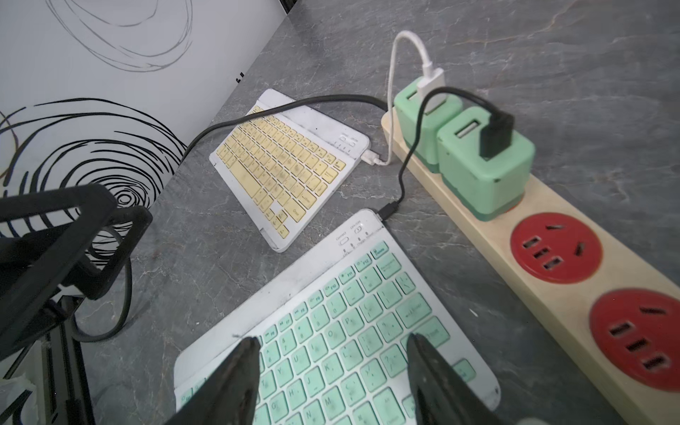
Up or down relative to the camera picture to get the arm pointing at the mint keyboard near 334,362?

down

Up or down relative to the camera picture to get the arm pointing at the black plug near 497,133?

up

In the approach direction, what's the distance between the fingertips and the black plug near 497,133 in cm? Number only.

4.0

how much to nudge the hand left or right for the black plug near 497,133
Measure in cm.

right 6.7

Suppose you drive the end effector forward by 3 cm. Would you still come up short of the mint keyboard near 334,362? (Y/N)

Y

